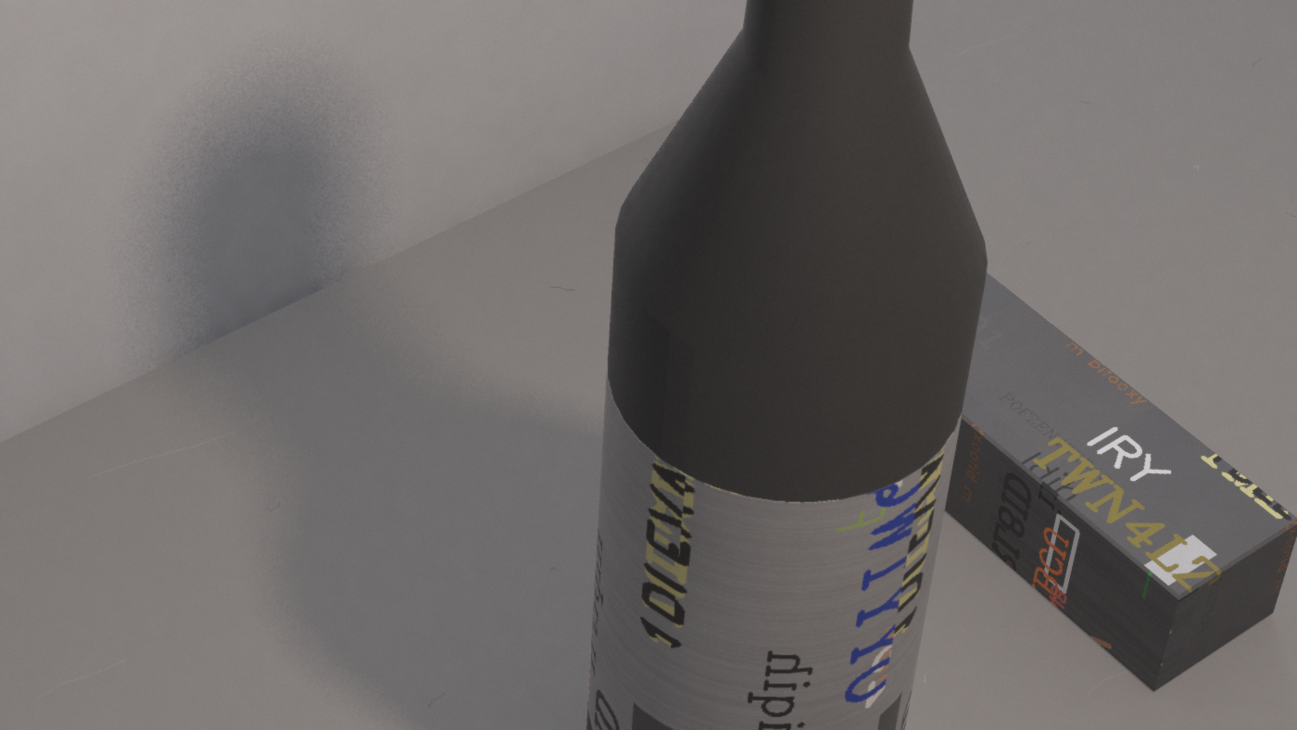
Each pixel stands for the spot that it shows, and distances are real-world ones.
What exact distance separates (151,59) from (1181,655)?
30.9 centimetres

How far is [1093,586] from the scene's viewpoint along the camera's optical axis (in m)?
0.74

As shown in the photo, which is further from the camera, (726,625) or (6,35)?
(6,35)

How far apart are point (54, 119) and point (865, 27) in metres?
0.28

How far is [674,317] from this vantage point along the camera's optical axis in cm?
55.1

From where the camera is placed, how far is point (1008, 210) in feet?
2.86

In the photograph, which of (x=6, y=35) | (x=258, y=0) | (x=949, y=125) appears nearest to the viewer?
(x=6, y=35)

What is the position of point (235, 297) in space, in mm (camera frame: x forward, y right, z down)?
(808, -118, -19)

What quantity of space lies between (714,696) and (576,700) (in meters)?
0.11

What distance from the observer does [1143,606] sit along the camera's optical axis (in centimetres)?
72.2

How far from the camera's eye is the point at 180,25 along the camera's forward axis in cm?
73.2

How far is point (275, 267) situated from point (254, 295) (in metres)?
0.01

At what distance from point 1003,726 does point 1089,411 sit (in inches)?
3.56

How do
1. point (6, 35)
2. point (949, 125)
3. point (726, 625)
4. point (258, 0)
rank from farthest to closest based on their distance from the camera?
point (949, 125) → point (258, 0) → point (6, 35) → point (726, 625)

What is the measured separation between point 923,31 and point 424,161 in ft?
0.65

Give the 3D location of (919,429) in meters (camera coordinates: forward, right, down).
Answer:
(0.569, 0.055, 0.013)

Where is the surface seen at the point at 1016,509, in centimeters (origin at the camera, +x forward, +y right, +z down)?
(75.0, 9.8, 3.9)

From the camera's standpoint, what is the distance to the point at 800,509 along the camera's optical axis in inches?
22.52

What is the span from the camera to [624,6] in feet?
2.78

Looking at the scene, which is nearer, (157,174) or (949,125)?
(157,174)

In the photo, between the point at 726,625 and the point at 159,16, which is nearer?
the point at 726,625

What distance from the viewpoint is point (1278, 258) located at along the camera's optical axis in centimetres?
86.3

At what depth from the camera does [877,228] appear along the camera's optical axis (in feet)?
1.76
